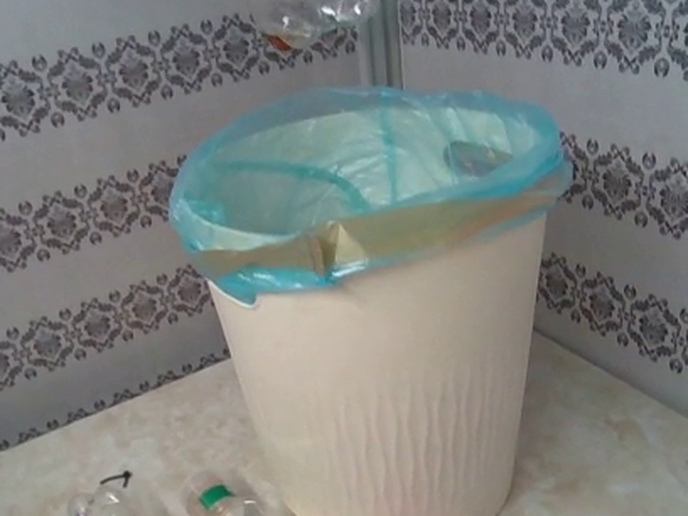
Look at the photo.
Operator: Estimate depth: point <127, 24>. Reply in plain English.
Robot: The distance between the lens and point <127, 24> is 68.6 cm.
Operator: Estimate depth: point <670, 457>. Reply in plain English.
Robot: The distance between the lens and point <670, 457> is 58.9 cm.
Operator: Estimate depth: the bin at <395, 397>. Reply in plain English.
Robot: The distance between the lens and the bin at <395, 397> is 41.3 cm.
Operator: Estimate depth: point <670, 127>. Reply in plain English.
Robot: The distance between the lens and point <670, 127> is 57.5 cm.
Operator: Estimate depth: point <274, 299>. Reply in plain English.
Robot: The distance between the lens and point <274, 299> is 38.7 cm.
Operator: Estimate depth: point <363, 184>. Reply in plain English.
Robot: The distance between the lens and point <363, 184> is 60.8 cm.
